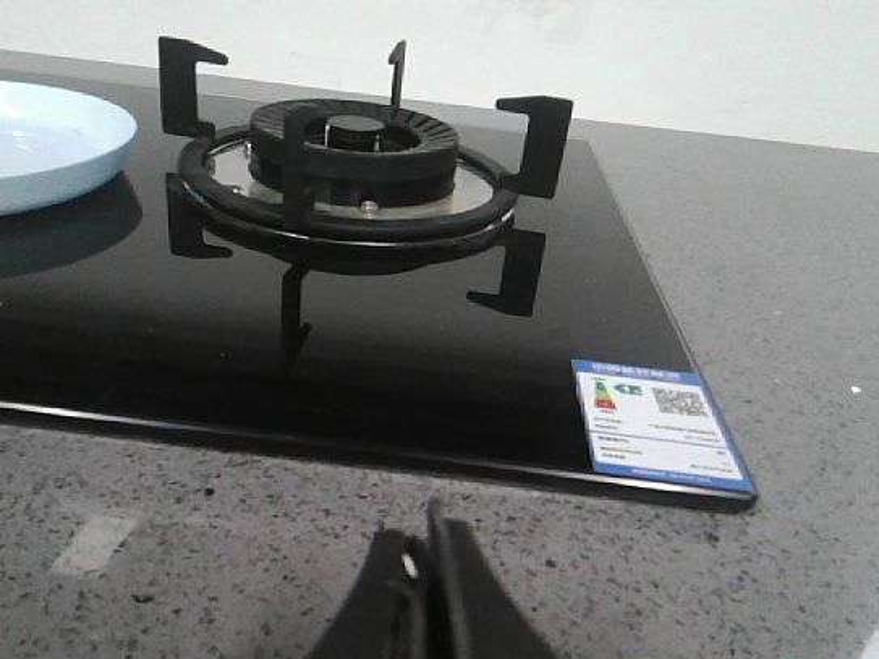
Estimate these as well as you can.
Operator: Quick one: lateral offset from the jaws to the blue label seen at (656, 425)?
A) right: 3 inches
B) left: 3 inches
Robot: A
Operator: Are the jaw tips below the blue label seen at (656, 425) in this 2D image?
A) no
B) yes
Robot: B
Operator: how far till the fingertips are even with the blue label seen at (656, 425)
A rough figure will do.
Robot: 5 inches
